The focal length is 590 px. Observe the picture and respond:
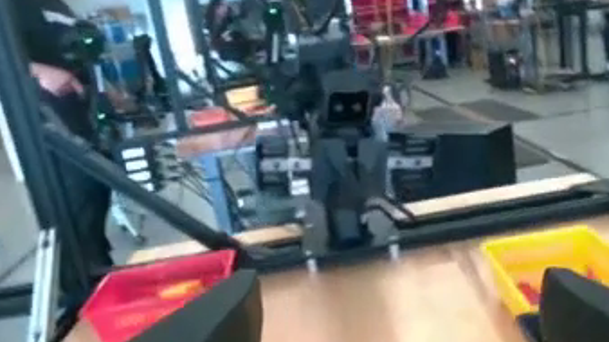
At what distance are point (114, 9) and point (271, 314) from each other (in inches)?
166.93

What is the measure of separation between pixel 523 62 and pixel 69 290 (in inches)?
200.86

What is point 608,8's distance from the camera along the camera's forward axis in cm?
488.4

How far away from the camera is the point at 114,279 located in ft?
2.263

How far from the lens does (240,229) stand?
216.8 cm

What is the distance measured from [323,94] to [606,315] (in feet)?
1.714

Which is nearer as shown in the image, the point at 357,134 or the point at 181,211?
the point at 357,134

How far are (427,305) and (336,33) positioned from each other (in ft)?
1.006

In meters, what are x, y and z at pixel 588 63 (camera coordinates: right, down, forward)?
(2.587, -0.976, 5.124)

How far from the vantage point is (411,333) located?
0.546 m

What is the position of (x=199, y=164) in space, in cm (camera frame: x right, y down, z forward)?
(-36.4, -2.0, 209.0)

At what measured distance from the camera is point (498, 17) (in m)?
5.065

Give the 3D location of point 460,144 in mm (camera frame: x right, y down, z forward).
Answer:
(737, -122, 2696)

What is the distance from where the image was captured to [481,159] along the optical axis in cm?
260.9

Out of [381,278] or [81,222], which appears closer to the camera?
[381,278]

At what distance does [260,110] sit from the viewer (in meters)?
2.207

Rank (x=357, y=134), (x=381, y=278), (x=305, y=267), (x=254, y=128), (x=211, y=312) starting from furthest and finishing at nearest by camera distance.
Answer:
1. (x=254, y=128)
2. (x=305, y=267)
3. (x=381, y=278)
4. (x=357, y=134)
5. (x=211, y=312)

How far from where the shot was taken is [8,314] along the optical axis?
78.6 centimetres

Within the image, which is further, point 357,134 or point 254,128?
point 254,128

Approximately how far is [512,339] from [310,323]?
0.207 m

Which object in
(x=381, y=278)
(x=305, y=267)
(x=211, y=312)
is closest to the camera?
(x=211, y=312)

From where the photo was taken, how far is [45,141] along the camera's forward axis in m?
0.727

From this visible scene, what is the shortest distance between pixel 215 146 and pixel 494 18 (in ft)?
12.510
